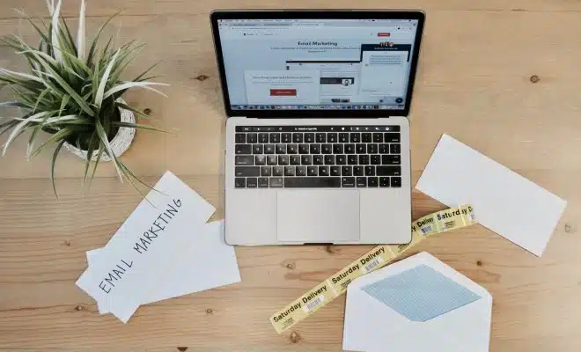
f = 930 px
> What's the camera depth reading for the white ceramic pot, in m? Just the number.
1.49
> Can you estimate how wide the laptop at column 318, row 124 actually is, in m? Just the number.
0.29
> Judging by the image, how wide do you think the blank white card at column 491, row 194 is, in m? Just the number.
0.10
